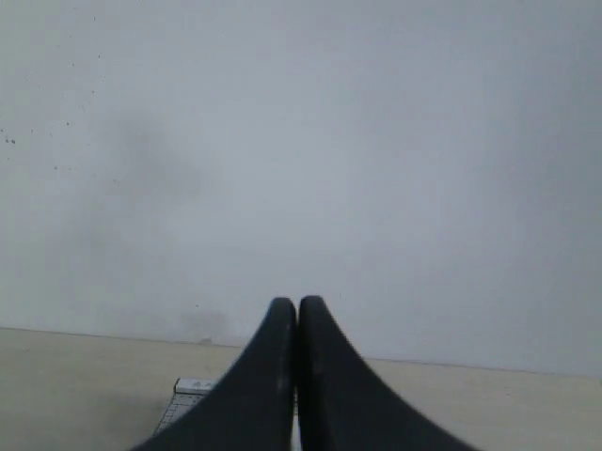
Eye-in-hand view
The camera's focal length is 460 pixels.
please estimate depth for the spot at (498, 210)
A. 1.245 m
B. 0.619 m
B. 0.619 m

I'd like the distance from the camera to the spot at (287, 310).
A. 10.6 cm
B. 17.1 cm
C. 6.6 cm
A. 10.6 cm

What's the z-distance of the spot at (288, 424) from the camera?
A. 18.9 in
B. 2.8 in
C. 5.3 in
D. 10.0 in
B. 2.8 in

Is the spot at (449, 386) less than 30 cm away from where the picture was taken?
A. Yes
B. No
B. No

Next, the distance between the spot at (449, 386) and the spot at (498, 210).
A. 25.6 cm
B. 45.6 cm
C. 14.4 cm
A. 25.6 cm

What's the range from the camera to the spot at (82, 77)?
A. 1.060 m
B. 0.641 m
B. 0.641 m

